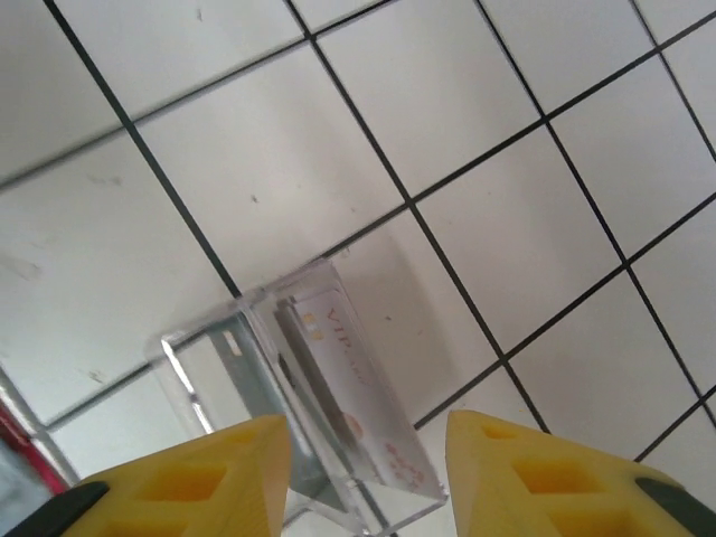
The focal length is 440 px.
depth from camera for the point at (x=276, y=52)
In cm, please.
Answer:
22.2 cm.
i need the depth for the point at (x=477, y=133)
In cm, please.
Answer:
24.6 cm.
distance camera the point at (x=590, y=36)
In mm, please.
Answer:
268 mm.
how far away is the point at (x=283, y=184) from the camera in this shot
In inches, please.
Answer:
8.6 in.
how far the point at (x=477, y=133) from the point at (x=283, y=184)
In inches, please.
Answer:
4.4 in.
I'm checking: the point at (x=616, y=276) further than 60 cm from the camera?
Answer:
No.
